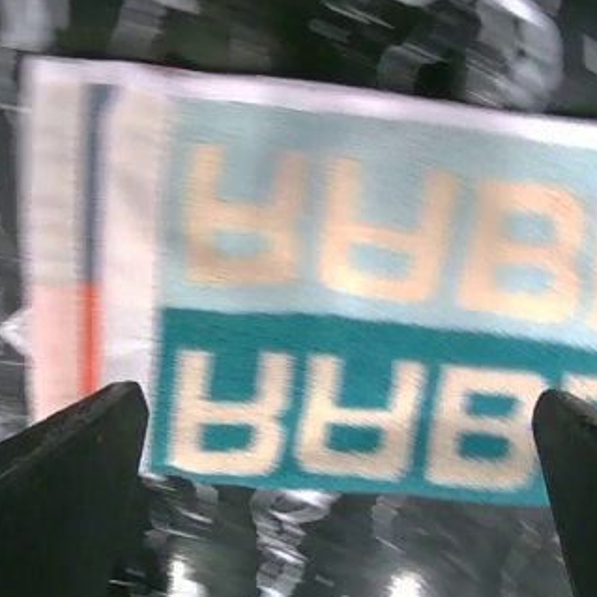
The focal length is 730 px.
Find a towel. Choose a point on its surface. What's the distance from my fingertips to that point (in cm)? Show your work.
Where the fingertips would meet: pixel (339, 412), depth ≈ 14.9 cm
Towel: pixel (343, 283), depth ≈ 23.1 cm
Ahead = object depth - fingertip depth = 23.1 - 14.9 = 8.2 cm
Right of the fingertips ≈ 0.0 cm
Down from the fingertips ≈ -3.0 cm
Straight-line distance = sqrt(ahead^2 + right^2 + down^2) = sqrt(8.2^2 + 0.0^2 + (-3.0)^2) = 8.7 cm
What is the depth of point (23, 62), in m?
0.22
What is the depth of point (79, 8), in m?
0.21
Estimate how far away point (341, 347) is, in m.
0.24
